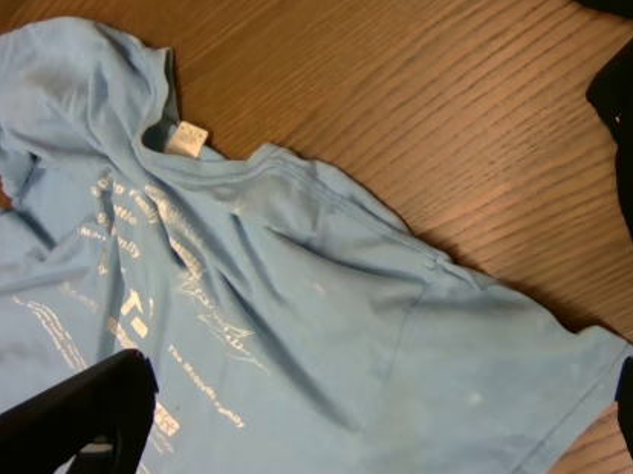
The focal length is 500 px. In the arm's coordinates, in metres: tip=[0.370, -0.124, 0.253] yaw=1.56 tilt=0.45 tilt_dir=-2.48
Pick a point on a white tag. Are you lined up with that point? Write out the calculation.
White tag: pixel (187, 139)
Where the gripper would land: (497, 219)
Error right in the picture ~ -0.255 m
Error up in the picture ~ 0.056 m
Picture right, in the arm's axes = (cos(yaw), sin(yaw)) = (cos(1.56), sin(1.56)) = (0.011, 1.000)
Picture up, in the arm's axes = (-sin(yaw), cos(yaw)) = (-1.000, 0.011)
Move = error right * picture right + error up * picture up = -0.255 * (0.011, 1.000) + 0.056 * (-1.000, 0.011) = (-0.059, -0.254) m
Goal = tip + move = (0.370, -0.124) + (-0.059, -0.254) = (0.311, -0.378) m
Length of the move = sqrt((-0.059)**2 + (-0.254)**2) = 0.261 m
Lined up (within 0.02 m)? 0.261 >= 0.02, so no
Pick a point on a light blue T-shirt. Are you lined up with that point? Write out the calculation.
Light blue T-shirt: pixel (350, 358)
Where the gripper would land: (497, 219)
Error right in the picture ~ -0.109 m
Error up in the picture ~ -0.113 m
Picture right, in the arm's axes = (cos(yaw), sin(yaw)) = (cos(1.56), sin(1.56)) = (0.011, 1.000)
Picture up, in the arm's axes = (-sin(yaw), cos(yaw)) = (-1.000, 0.011)
Move = error right * picture right + error up * picture up = -0.109 * (0.011, 1.000) + (-0.113) * (-1.000, 0.011) = (0.112, -0.110) m
Goal = tip + move = (0.370, -0.124) + (0.112, -0.110) = (0.482, -0.234) m
Length of the move = sqrt(0.112**2 + (-0.110)**2) = 0.157 m
Lined up (within 0.02 m)? 0.157 >= 0.02, so no
